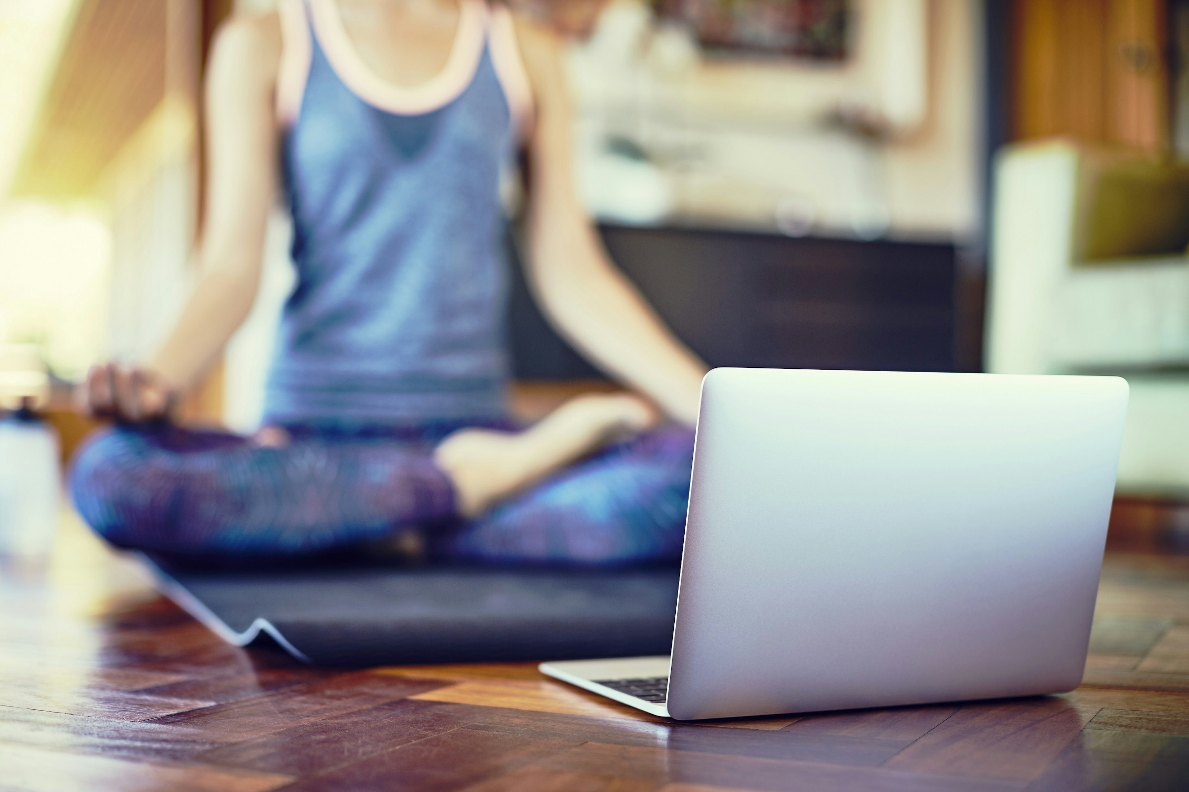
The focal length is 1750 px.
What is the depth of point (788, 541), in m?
1.308
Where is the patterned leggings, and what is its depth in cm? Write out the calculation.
Location: (375, 496)
Edges: (70, 486), (684, 505)
Size in pixels = √((684 - 70)² + (505 - 486)²) = 614 px
True size ≈ 69.7 cm
Distance = focal length × true size / size in pixels = 1750 × 69.7 / 614 = 198.7 cm
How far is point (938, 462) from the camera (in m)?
1.340
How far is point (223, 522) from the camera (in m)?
1.925
